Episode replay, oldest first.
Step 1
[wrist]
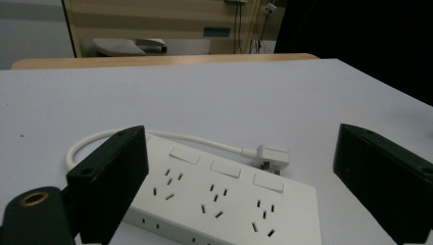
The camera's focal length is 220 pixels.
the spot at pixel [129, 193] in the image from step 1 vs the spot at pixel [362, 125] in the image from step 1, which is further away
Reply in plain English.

As for the spot at pixel [129, 193] in the image from step 1 and the spot at pixel [362, 125] in the image from step 1, the farther away is the spot at pixel [362, 125] in the image from step 1.

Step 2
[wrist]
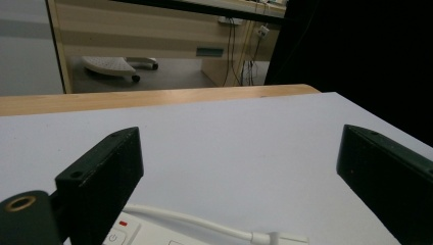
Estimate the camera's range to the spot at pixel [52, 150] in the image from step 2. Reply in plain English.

The camera sees the spot at pixel [52, 150] in the image from step 2 at a depth of 271 mm.

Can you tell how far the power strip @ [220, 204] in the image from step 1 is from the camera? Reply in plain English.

The estimated depth of the power strip @ [220, 204] in the image from step 1 from the camera is 190 mm.

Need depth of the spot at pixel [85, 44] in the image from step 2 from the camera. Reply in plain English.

The spot at pixel [85, 44] in the image from step 2 has a depth from the camera of 1205 mm.

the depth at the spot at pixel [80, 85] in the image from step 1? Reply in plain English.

The depth of the spot at pixel [80, 85] in the image from step 1 is 343 mm.

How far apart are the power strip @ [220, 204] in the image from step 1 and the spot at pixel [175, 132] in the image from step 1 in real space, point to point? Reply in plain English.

Straight-line distance, the power strip @ [220, 204] in the image from step 1 to the spot at pixel [175, 132] in the image from step 1: 131 mm.

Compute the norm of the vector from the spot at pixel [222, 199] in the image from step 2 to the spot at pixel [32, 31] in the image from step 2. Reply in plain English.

A string stretched from the spot at pixel [222, 199] in the image from step 2 to the spot at pixel [32, 31] in the image from step 2 would measure 1294 mm.

